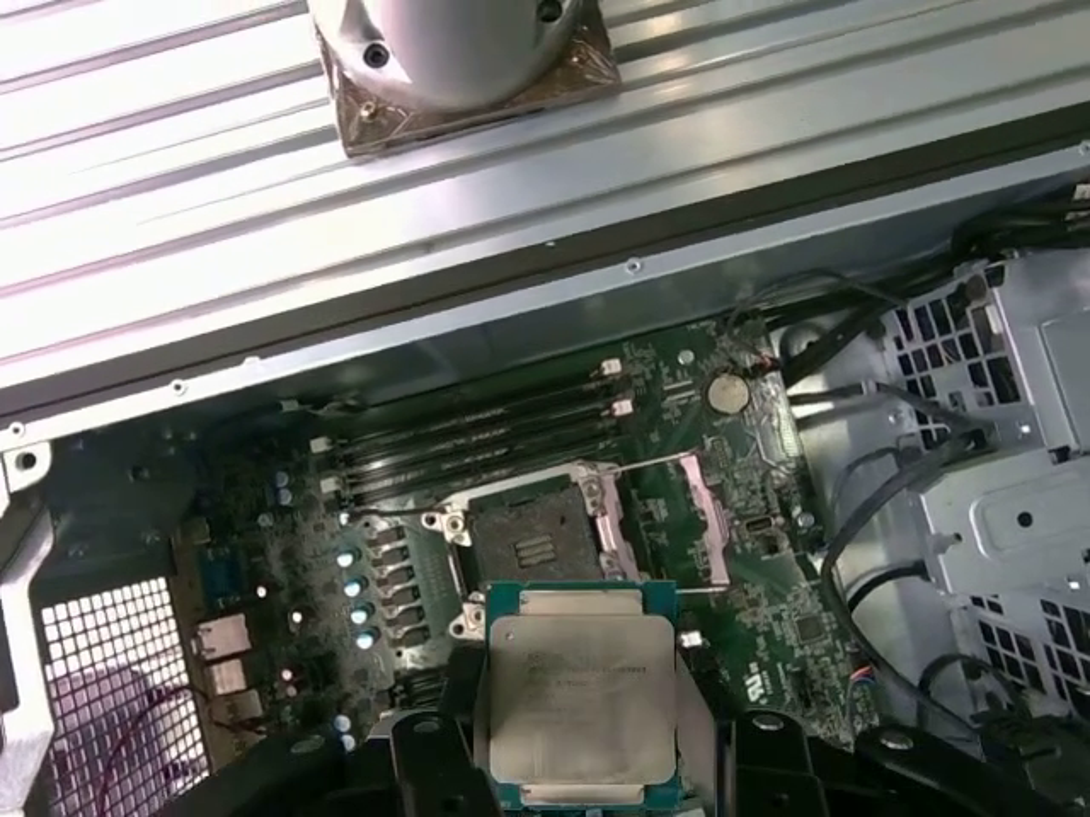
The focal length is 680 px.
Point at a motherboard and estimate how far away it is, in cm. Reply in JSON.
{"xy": [349, 535], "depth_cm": 34.1}
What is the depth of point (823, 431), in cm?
35.3
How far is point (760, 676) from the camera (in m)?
0.331
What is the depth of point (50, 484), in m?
0.210
